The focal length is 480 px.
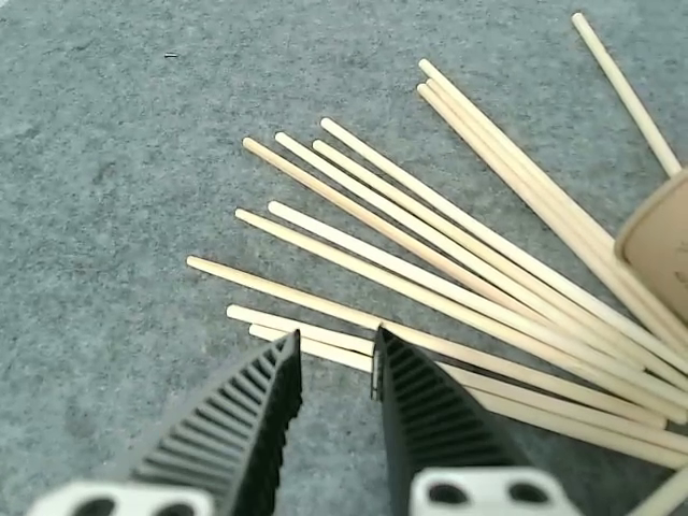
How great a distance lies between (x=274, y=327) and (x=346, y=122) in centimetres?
11.9

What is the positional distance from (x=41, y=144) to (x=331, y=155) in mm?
174

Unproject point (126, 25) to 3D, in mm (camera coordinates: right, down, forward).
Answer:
(-150, -161, 337)

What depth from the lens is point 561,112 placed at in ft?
0.77

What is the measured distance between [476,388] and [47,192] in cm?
23.7

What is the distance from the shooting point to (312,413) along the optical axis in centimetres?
17.7

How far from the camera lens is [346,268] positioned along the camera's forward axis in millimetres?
207

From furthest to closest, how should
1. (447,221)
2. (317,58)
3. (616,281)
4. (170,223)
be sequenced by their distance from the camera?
(317,58) > (170,223) > (447,221) > (616,281)

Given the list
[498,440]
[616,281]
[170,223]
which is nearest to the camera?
[498,440]

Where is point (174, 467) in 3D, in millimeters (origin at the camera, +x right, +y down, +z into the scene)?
(-28, 35, 82)

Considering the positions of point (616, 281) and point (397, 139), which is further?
point (397, 139)

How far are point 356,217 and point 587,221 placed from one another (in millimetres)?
96

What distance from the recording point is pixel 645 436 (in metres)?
0.15

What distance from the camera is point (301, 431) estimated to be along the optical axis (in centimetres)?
17.4

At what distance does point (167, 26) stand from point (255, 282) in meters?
0.22

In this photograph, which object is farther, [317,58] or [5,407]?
[317,58]

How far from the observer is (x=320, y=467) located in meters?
0.17

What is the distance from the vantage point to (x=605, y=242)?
19.3 cm

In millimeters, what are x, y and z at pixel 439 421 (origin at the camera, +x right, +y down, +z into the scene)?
(19, 32, 94)

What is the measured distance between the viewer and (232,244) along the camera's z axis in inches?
8.83

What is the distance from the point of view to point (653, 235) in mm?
149

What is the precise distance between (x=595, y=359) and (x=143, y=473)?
14.9 cm

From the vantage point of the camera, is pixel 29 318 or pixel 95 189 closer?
pixel 29 318
